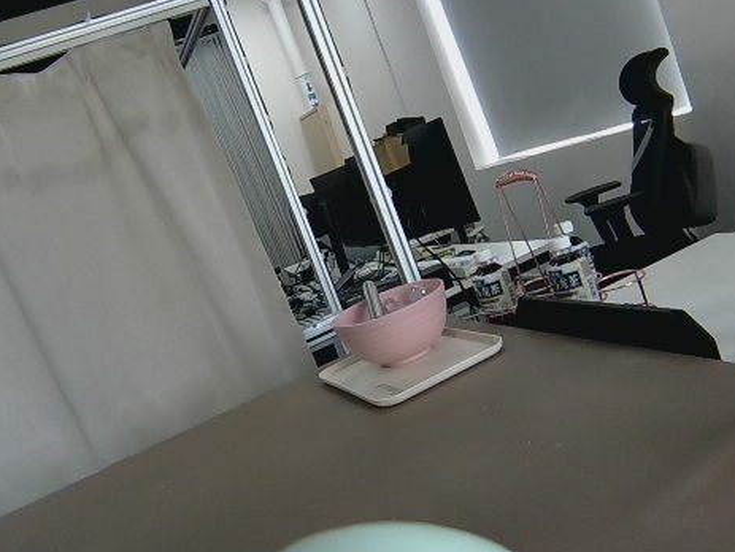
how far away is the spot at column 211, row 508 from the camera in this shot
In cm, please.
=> 89.9 cm
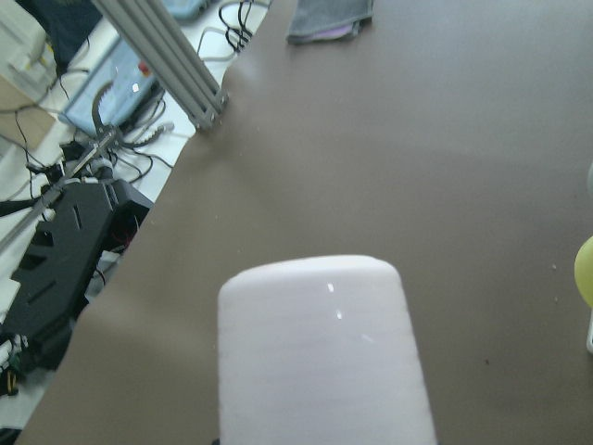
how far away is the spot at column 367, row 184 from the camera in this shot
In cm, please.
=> 56.2 cm
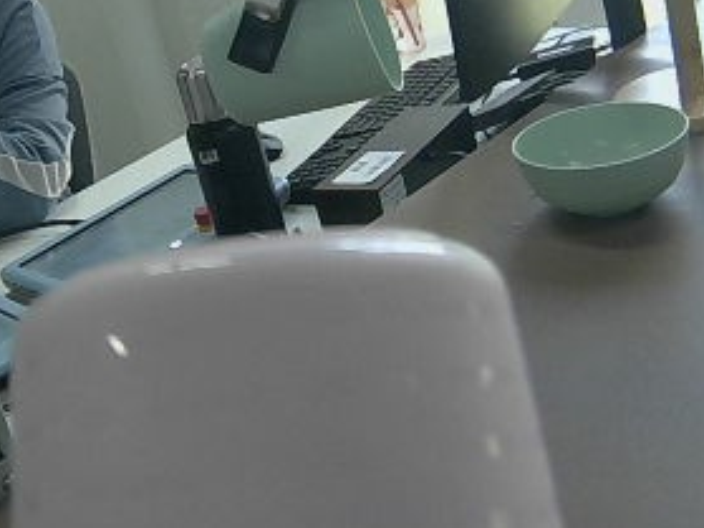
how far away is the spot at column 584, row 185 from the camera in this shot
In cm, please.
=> 90.2 cm
